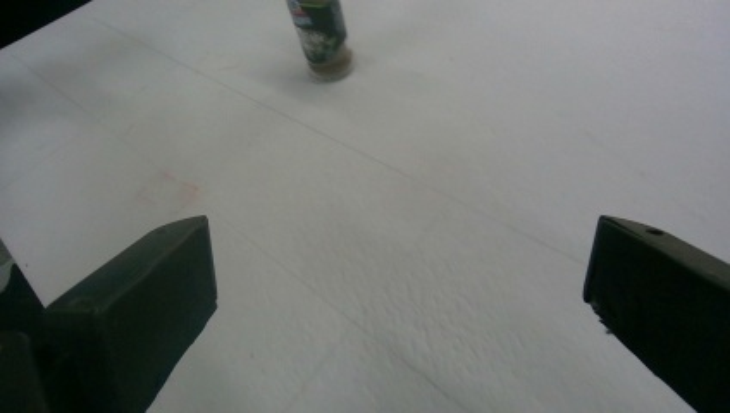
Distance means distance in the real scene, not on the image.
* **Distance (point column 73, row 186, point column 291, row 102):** 18.1 centimetres
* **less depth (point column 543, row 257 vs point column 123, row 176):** point column 543, row 257
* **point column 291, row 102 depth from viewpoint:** 30.1 centimetres
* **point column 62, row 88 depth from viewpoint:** 37.0 centimetres
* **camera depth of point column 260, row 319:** 20.3 centimetres
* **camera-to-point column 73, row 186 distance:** 28.8 centimetres
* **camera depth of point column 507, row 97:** 26.5 centimetres
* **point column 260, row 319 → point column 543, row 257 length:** 15.4 centimetres
